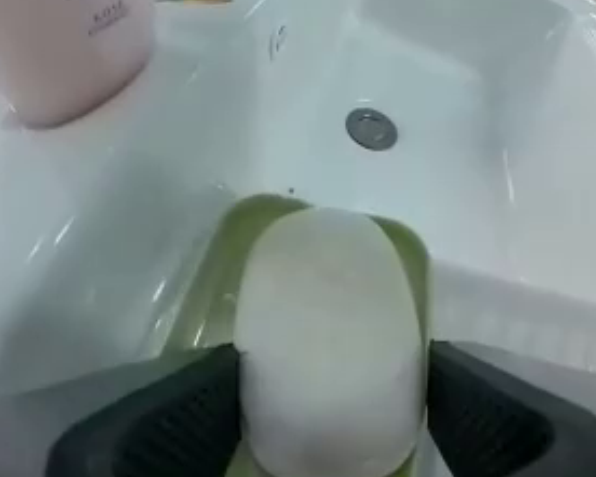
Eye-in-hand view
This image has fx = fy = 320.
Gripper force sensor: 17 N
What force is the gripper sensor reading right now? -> The gripper force sensor reads 17 N.
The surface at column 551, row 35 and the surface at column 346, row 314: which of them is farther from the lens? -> Looks like the surface at column 551, row 35.
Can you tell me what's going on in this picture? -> A gripper with dark fingertips is around a smooth, white, soap-like object over a green tray in a white sink, with a pale pink container at the upper left.
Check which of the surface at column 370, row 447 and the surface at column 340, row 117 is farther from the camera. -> The surface at column 340, row 117 is deeper.
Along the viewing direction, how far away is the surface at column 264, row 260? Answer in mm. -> 101 mm or so.
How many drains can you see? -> There is one drain in view.
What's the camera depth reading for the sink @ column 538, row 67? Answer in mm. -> Somewhere near 307 mm.
